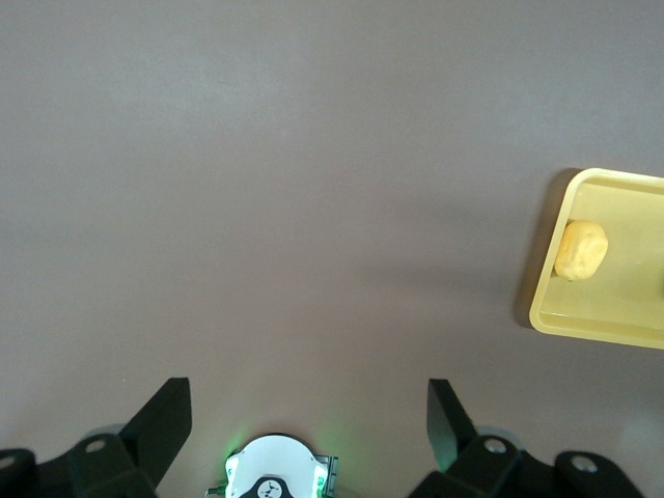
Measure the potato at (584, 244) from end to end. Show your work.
True size ≈ 9.2 cm
Opposite edges: (572, 280), (592, 221)
Apparent size = √((592 - 572)² + (280 - 221)²) = 62 px
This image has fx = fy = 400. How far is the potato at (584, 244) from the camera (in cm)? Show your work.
Depth = focal length × true size / apparent size = 400 × 9.2 / 62 = 59.4 cm
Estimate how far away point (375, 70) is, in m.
0.561
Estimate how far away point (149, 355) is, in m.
0.692
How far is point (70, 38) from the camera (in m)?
0.558
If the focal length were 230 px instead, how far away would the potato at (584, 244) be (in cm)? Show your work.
Depth = focal length × true size / apparent size = 230 × 9.2 / 62 = 34.1 cm
